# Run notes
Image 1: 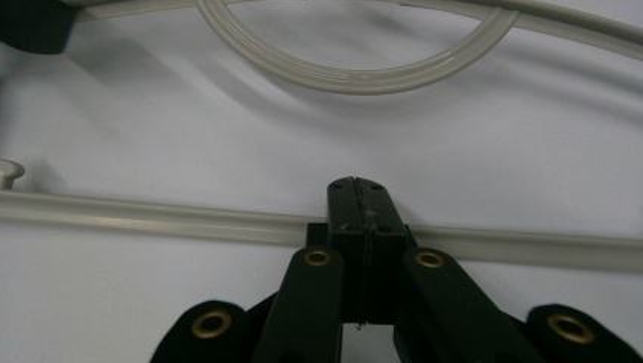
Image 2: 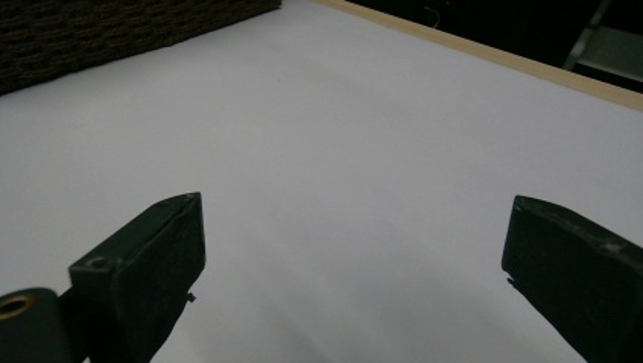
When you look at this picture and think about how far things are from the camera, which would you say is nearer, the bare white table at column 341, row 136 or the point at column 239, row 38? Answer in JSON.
{"result": "bare white table at column 341, row 136"}
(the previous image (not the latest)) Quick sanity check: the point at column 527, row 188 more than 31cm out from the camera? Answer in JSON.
{"result": false}
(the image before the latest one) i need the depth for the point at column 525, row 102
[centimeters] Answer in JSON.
{"result_cm": 14.6}
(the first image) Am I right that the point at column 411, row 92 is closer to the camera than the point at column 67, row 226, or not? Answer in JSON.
{"result": false}
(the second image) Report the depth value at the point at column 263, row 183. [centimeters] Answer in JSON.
{"result_cm": 24.1}
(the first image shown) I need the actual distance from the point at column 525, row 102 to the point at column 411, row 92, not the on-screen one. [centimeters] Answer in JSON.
{"result_cm": 5.1}
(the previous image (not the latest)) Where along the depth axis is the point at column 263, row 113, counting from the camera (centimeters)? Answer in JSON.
{"result_cm": 14.2}
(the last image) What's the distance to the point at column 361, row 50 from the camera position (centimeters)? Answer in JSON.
{"result_cm": 39.8}
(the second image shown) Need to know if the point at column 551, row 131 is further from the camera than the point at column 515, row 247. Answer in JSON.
{"result": true}
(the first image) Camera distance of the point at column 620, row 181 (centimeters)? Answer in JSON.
{"result_cm": 13.1}
